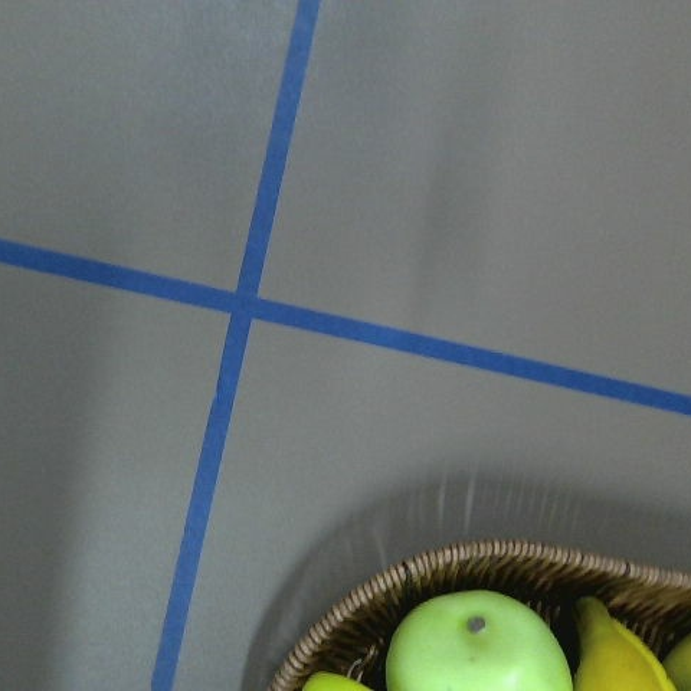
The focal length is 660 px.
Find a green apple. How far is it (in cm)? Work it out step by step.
Position in the image: (470, 639)
Edges: (392, 640), (556, 640)
Apparent size = 556 − 392 = 164 px
Real size ≈ 6.7 cm
Distance = focal length × real size ÷ apparent size = 660 × 6.7 ÷ 164 = 27.0 cm
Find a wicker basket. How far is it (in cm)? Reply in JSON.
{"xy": [661, 603], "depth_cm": 31.6}
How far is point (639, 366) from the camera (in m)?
0.340
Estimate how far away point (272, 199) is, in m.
0.310
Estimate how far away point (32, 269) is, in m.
0.296
